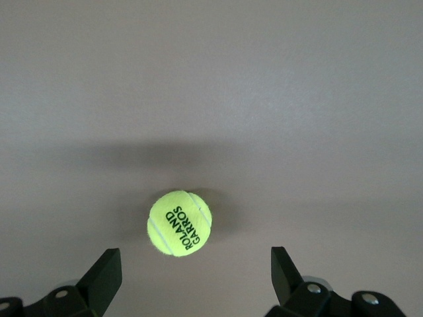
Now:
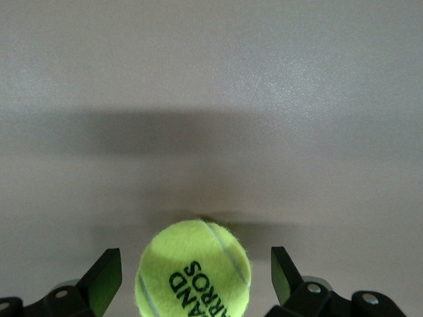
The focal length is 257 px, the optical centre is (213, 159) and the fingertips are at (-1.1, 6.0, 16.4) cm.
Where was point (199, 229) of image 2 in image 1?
[181, 193]
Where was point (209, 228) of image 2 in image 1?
[187, 193]
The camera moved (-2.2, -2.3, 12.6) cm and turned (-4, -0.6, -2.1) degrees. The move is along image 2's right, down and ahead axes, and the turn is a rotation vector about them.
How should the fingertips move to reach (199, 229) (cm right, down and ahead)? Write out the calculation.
In image 1: (181, 193)
Lens distortion: small
Corrected for the turn = (181, 193) rotated by (4, 0.6, 2.1) degrees = (183, 174)
Disparity in y = 174 - 229 = -55 px
Pixels from centre = 174 - 159 = 15 px
Depth = (focal length * move down - pixels from centre * move ahead) / disparity = (257 * (-2.3) - 15 * 12.6) / (-55) = (-591.1 - 189) / (-55) = -780.1 / (-55) = 14.2 cm
Right of the camera = (x - centre x) * depth / focal length = (199 - 213) * 14.2 / 257 = -0.8 cm
Down from the camera = (y - centre y) * depth / focal length = (229 - 159) * 14.2 / 257 = 3.9 cm
From the fingertips = (right, down, depth) - fingertips = (-0.8, 3.9, 14.2) - (-1.1, 6.0, 16.4) = (0.3, -2.1, -2.2) cm
Would the fingertips close on that exact spot? no
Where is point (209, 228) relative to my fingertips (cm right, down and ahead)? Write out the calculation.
In image 1: (187, 193)
Lens distortion: small
Corrected for the turn = (187, 193) rotated by (4, 0.6, 2.1) degrees = (189, 174)
Disparity in y = 174 - 228 = -54 px
Pixels from centre = 174 - 159 = 15 px
Depth = (focal length * move down - pixels from centre * move ahead) / disparity = (257 * (-2.3) - 15 * 12.6) / (-54) = (-591.1 - 189) / (-54) = -780.1 / (-54) = 14.4 cm
Right of the camera = (x - centre x) * depth / focal length = (209 - 213) * 14.4 / 257 = -0.2 cm
Down from the camera = (y - centre y) * depth / focal length = (228 - 159) * 14.4 / 257 = 3.9 cm
From the fingertips = (right, down, depth) - fingertips = (-0.2, 3.9, 14.4) - (-1.1, 6.0, 16.4) = (0.9, -2.1, -2.0) cm
Would the fingertips close on that exact spot? no
